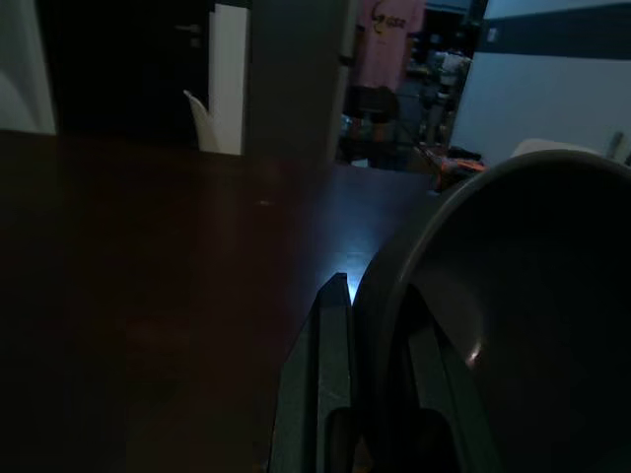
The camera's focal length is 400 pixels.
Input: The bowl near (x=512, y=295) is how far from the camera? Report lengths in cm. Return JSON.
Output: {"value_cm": 13.1}
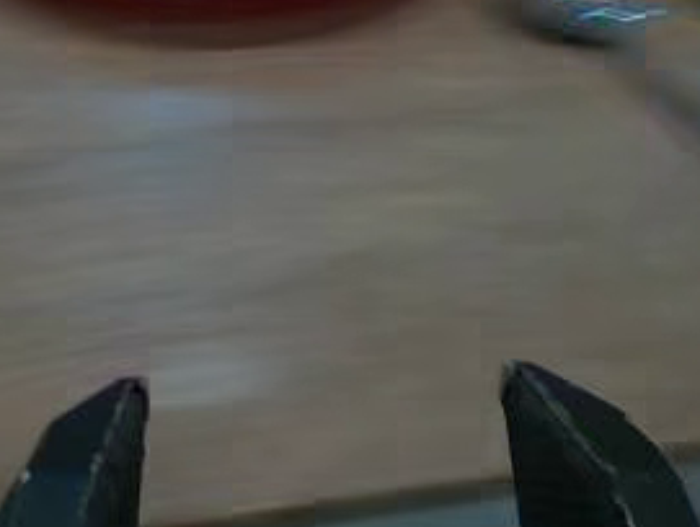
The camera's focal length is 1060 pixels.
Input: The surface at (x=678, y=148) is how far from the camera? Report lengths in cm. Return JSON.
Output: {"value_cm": 30.2}
